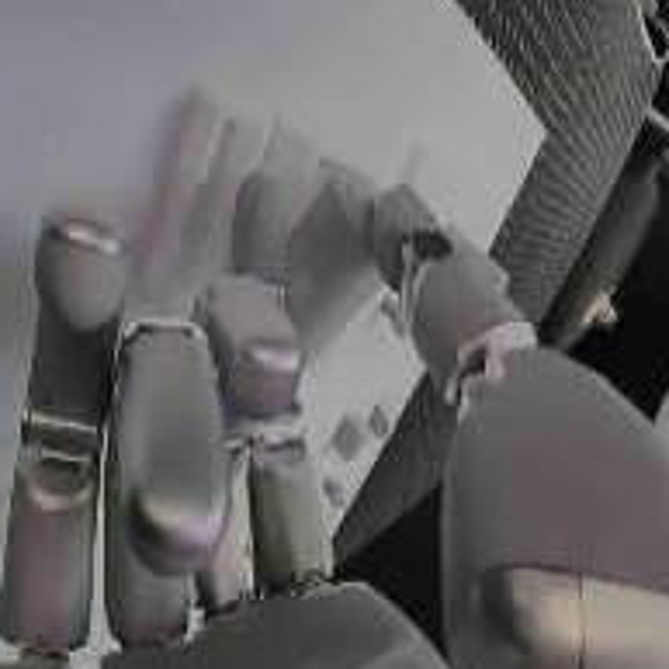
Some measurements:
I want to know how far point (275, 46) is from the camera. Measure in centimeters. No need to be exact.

The depth is 13 centimeters.

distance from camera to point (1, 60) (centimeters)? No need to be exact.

Roughly 8 centimeters.

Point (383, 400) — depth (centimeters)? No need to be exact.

It's about 33 centimeters away.

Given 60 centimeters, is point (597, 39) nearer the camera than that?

yep

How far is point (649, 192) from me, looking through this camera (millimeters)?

Somewhere near 1297 millimeters.

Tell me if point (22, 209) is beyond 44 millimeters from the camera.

yep

